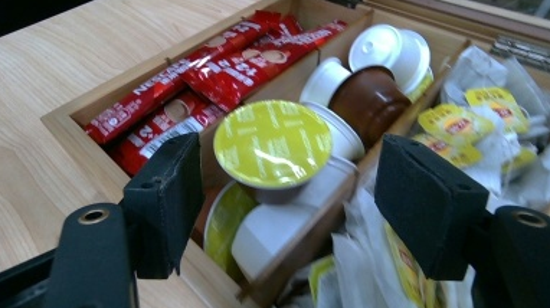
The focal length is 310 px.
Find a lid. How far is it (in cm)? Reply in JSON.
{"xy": [272, 137], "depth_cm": 14.0}
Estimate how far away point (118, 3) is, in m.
0.433
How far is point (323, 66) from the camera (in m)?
0.208
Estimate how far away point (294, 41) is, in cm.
21.2
